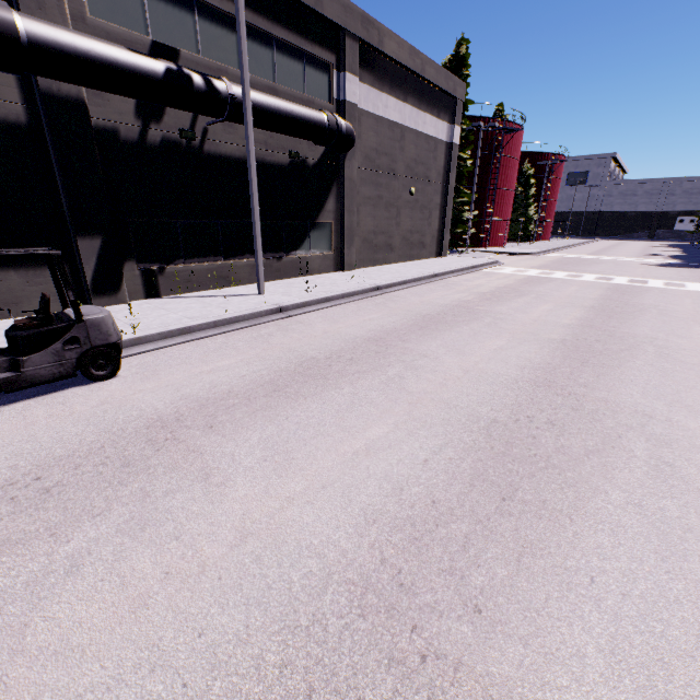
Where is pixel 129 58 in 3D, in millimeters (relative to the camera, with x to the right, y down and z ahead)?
(-5328, -7046, 8461)

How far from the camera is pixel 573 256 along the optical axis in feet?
102

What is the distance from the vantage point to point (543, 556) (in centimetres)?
303

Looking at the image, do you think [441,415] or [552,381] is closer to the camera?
[441,415]

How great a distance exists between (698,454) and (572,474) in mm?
1856

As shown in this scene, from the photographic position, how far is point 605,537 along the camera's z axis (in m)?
3.21

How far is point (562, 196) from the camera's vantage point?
252ft

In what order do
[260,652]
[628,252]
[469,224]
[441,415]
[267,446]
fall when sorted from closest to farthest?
[260,652] < [267,446] < [441,415] < [469,224] < [628,252]

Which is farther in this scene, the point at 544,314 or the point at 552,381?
the point at 544,314

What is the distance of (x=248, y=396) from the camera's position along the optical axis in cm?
571

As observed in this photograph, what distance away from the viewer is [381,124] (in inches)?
706

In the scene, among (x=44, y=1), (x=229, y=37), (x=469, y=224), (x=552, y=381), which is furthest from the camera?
(x=469, y=224)

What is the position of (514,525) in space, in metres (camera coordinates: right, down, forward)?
(1.57, 1.67, 3.33)

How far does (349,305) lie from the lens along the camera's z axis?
12.0 m

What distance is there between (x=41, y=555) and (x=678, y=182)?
94787 millimetres

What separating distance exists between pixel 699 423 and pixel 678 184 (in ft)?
289

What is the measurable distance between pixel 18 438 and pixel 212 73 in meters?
12.1

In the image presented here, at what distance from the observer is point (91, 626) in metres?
2.47

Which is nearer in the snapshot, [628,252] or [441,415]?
[441,415]

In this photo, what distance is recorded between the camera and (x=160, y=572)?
9.34 ft

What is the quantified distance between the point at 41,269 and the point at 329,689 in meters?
11.5

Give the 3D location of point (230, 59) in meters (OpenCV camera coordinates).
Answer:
(-4.01, -9.72, 11.72)

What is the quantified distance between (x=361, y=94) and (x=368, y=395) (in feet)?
54.4
